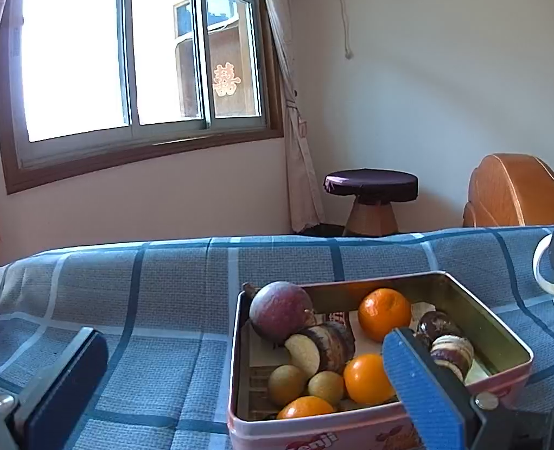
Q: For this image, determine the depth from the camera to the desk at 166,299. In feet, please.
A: 1.0
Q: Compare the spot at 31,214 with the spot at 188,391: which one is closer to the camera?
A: spot at 188,391
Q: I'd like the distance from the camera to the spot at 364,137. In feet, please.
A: 7.9
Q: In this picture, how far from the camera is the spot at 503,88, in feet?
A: 5.9
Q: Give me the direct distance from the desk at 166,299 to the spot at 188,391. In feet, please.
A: 0.4
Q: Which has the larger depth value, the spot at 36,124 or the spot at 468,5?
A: spot at 468,5
